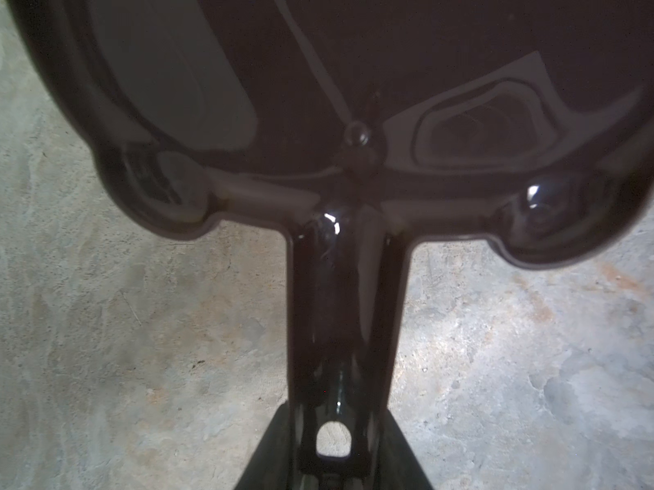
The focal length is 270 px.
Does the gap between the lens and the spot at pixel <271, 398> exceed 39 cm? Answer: Nope.
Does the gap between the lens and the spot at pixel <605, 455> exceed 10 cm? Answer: Yep.
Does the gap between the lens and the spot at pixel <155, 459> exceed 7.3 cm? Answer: Yep.
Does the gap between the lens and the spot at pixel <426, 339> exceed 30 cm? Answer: Nope.
